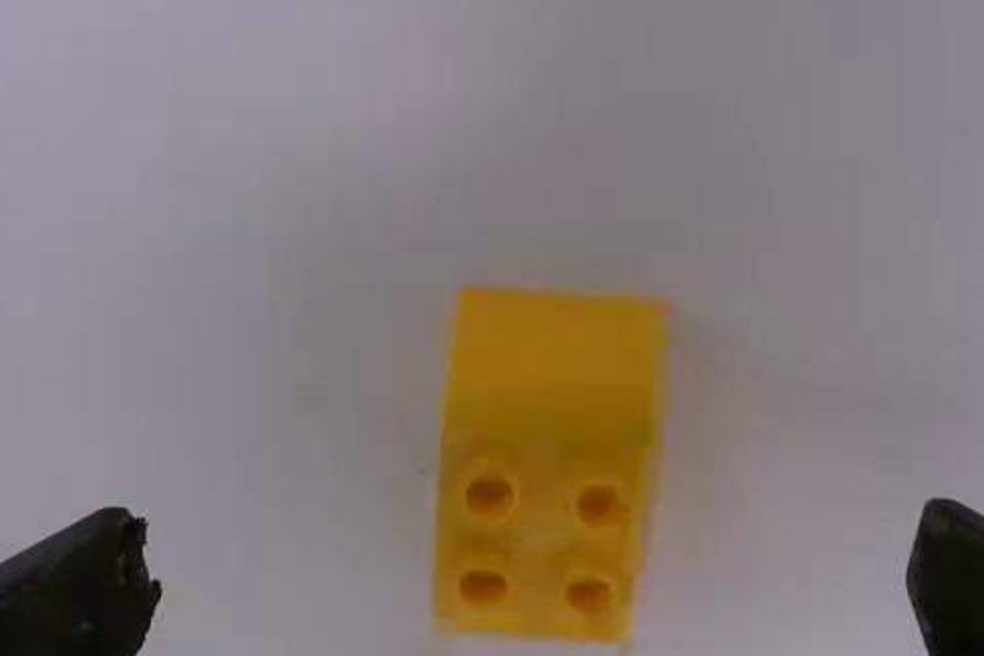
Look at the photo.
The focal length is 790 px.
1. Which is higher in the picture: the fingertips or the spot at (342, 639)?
In the picture, the fingertips appear higher than the spot at (342, 639).
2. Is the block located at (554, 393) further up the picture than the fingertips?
Yes.
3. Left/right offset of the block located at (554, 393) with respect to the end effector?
Approximately 3 mm right.
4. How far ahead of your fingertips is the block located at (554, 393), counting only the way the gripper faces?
19 mm ahead.
